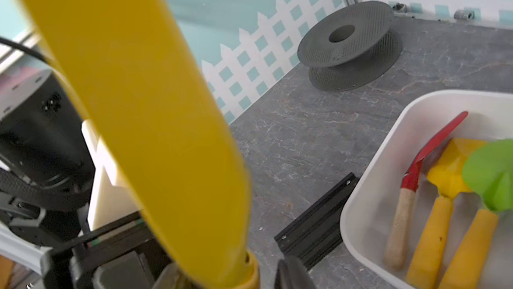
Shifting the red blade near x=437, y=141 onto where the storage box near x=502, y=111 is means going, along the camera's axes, 0.077 meters right, 0.035 meters up and 0.004 meters back.
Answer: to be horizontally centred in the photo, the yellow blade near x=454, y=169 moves left.
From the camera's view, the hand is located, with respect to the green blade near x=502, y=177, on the left.
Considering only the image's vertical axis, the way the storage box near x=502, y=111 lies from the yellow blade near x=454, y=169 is up.
